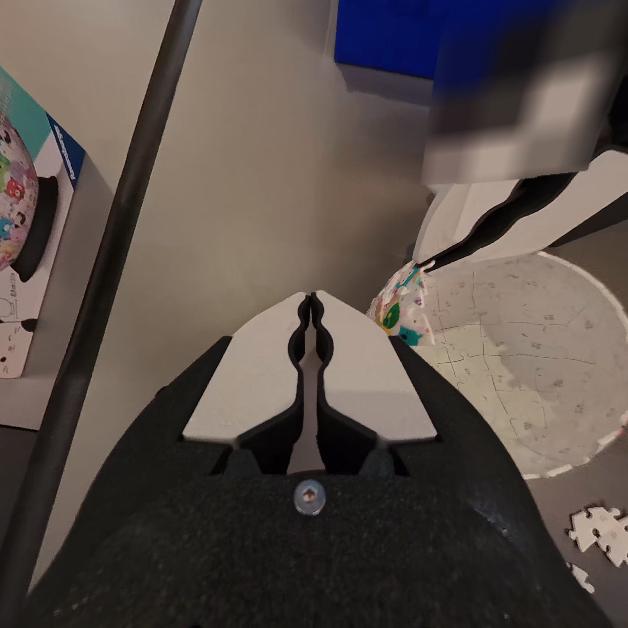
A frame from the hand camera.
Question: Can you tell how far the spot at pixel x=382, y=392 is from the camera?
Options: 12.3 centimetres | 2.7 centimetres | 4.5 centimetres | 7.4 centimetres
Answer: 7.4 centimetres

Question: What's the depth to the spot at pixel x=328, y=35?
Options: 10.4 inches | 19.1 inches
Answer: 10.4 inches

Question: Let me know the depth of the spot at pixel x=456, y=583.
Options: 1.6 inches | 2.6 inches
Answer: 1.6 inches

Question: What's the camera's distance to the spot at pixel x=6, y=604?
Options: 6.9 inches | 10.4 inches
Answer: 6.9 inches

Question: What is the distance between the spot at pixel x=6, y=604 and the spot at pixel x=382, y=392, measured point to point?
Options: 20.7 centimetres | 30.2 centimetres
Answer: 30.2 centimetres

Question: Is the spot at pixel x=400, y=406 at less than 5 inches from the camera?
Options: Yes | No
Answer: Yes

